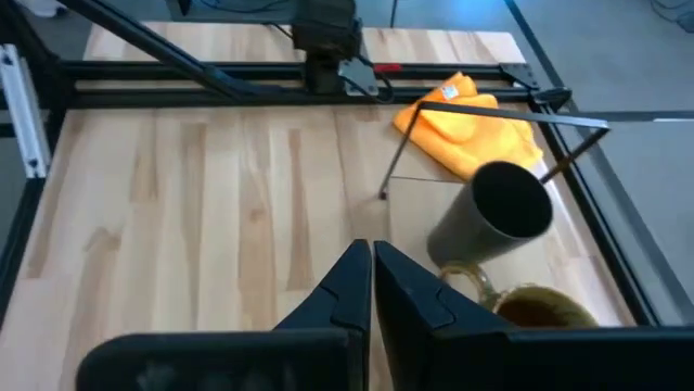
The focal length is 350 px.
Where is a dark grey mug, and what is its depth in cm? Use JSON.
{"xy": [514, 215], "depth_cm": 34.0}
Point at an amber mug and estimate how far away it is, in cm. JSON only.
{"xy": [534, 305], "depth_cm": 30.7}
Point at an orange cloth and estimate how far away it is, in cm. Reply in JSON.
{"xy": [466, 140], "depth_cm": 53.6}
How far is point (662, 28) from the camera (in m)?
2.477
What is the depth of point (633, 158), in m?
1.837
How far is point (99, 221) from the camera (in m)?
0.418
